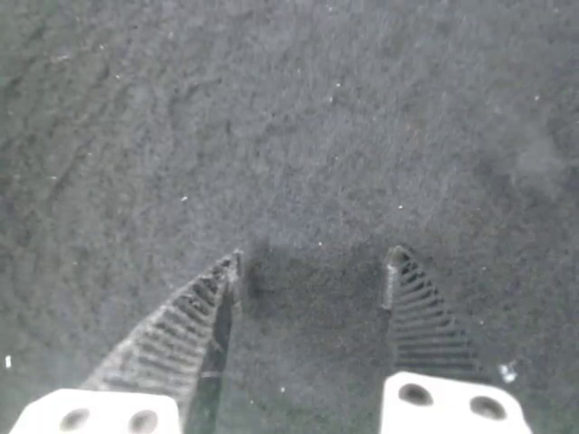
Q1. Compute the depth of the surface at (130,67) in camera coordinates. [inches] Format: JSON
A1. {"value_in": 4.6}

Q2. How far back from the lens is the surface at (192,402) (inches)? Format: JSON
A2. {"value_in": 3.1}

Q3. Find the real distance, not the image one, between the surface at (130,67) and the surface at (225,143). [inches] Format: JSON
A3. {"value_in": 1.3}

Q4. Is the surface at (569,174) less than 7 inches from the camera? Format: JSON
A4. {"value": true}

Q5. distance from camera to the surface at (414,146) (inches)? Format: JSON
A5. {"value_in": 4.6}

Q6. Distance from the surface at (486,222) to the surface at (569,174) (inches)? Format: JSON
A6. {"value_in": 1.0}

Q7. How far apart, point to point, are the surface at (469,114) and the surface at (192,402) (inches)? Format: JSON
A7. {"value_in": 4.0}

